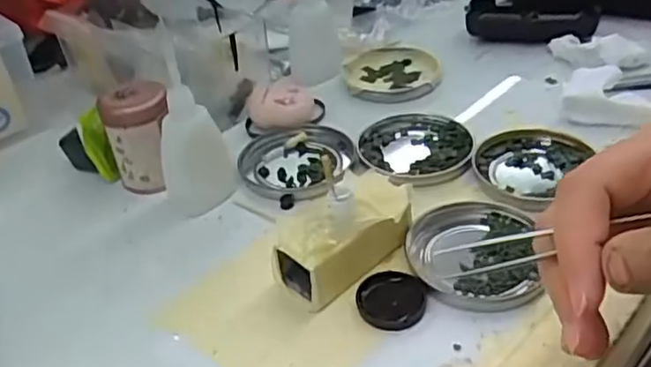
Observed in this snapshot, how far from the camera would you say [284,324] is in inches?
13.24

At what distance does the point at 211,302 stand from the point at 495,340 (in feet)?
0.492

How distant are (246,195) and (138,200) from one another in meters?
0.074

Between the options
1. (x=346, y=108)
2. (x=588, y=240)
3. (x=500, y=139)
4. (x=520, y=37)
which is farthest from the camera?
(x=520, y=37)

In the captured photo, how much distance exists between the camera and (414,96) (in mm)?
509

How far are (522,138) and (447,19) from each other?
0.231 meters

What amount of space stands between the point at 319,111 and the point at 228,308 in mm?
205

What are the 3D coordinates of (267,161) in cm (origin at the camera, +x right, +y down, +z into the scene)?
(-4.1, -1.5, 45.8)

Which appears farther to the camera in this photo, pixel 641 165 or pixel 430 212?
pixel 430 212

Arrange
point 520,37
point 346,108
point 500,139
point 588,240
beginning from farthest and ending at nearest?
1. point 520,37
2. point 346,108
3. point 500,139
4. point 588,240

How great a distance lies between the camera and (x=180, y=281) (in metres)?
0.369

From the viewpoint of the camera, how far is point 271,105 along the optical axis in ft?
1.570

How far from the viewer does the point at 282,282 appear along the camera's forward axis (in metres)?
0.353

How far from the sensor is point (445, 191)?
40.6 centimetres

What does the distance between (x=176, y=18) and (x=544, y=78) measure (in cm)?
32.7

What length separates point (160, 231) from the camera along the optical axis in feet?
1.320

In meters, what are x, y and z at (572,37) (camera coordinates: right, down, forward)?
(0.209, -0.123, 0.545)

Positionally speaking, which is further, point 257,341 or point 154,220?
point 154,220

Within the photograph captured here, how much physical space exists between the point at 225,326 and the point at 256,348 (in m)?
0.022

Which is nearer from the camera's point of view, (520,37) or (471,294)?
(471,294)

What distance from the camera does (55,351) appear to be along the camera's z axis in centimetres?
34.1

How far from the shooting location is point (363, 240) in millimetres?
344

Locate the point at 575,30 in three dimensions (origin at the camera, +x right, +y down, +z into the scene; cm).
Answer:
(21.6, -13.2, 55.8)
